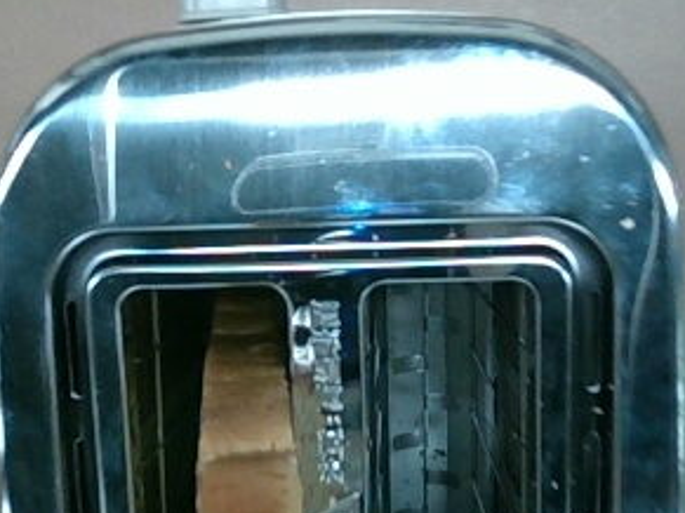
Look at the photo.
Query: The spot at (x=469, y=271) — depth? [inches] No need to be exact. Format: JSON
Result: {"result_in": 7}
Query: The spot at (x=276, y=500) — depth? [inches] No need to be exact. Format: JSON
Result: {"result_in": 7}
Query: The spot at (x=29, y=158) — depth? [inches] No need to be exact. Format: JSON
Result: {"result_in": 7}
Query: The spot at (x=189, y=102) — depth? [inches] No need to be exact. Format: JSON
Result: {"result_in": 7}
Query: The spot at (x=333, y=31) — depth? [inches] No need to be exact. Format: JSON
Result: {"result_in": 7}
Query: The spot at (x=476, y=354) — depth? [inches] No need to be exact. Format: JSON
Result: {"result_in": 10}
